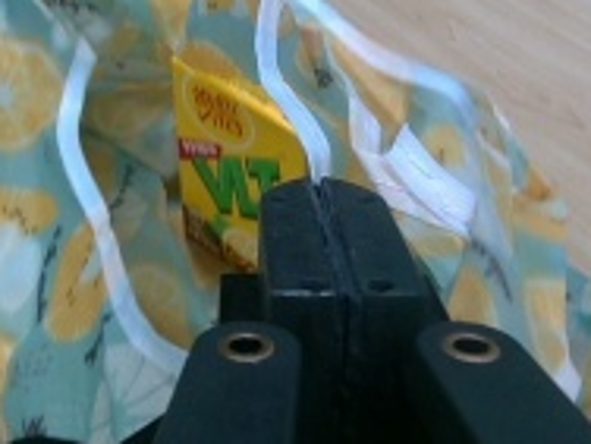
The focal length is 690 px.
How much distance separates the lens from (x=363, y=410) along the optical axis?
8.2cm

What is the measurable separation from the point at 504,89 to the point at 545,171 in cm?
6.6

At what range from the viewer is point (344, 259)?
9.0 centimetres

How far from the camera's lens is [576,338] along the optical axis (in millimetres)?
270

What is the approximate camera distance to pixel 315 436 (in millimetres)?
82

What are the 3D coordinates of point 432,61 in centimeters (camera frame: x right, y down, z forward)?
(8.4, -9.9, 42.3)

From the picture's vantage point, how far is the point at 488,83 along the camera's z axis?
0.413 metres

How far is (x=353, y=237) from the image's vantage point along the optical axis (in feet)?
0.308

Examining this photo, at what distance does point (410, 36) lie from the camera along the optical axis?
43.7 centimetres

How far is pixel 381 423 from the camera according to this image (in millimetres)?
82

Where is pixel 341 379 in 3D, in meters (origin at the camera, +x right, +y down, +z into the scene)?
(0.005, 0.019, 0.082)

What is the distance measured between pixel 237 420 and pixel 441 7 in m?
0.442

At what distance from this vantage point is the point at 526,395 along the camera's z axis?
6.5 cm

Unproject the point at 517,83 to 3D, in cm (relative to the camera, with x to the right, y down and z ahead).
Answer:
(13.2, -8.4, 41.5)
